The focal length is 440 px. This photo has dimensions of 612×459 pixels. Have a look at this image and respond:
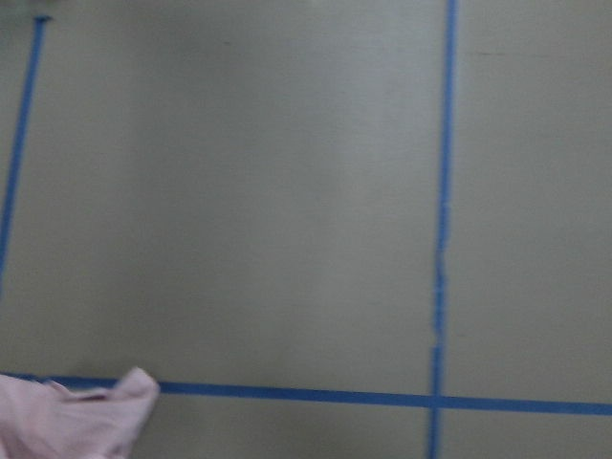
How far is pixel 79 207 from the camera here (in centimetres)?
40.4

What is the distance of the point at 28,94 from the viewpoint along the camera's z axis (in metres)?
0.420

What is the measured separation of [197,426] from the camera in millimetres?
374

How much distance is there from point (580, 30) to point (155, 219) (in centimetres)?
44.6

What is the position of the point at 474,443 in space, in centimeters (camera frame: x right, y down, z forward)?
(14.2, 18.2, 37.3)

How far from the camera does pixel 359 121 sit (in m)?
0.415

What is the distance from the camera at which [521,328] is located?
38.7cm

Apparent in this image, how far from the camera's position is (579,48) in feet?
1.397

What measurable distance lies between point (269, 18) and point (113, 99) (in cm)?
16.9

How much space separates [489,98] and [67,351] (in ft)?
1.461

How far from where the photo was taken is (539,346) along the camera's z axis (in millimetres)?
385

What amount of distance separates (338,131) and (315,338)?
0.623 feet

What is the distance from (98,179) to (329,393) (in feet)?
0.931

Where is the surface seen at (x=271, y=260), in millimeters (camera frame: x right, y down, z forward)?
(-32, 29, 396)

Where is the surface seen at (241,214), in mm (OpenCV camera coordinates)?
(-60, -12, 402)

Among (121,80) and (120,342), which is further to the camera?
(121,80)

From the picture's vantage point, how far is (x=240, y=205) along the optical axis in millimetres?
403

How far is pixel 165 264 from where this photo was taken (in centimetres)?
39.5

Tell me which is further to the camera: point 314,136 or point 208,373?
point 314,136

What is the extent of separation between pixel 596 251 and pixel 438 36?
24.8cm
